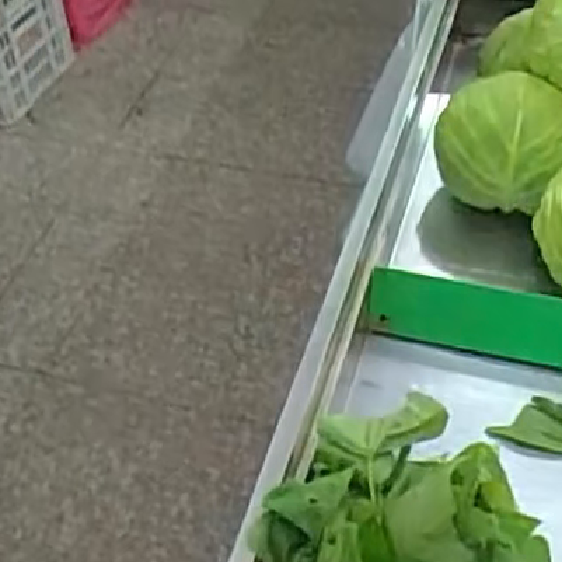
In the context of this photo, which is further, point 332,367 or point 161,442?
point 161,442

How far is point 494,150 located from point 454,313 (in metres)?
0.156

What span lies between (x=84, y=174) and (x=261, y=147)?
0.393m

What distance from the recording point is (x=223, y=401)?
1613 mm

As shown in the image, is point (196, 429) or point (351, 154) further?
point (196, 429)

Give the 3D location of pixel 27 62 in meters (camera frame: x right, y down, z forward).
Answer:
(-0.578, -0.497, 2.108)

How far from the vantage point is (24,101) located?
6.725 feet

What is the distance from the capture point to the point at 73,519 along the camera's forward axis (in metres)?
1.512

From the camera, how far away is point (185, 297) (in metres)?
1.753

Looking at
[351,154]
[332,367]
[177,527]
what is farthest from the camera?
[177,527]

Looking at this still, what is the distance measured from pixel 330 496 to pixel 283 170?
1.403 meters

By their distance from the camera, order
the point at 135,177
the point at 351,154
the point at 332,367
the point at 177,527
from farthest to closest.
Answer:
1. the point at 135,177
2. the point at 177,527
3. the point at 351,154
4. the point at 332,367

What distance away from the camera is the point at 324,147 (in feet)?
6.470

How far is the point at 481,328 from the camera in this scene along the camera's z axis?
79.9cm

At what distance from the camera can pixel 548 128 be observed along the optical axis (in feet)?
2.743

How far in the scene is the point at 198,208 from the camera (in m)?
1.947

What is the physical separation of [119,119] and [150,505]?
97.7 cm

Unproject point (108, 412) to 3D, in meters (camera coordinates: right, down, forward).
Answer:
(-0.294, 0.224, 1.620)

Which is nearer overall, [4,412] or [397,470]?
[397,470]

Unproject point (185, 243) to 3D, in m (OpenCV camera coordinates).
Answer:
(-0.191, -0.076, 1.884)

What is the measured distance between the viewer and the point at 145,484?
5.045ft

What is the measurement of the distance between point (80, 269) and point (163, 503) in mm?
530

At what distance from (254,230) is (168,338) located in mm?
289
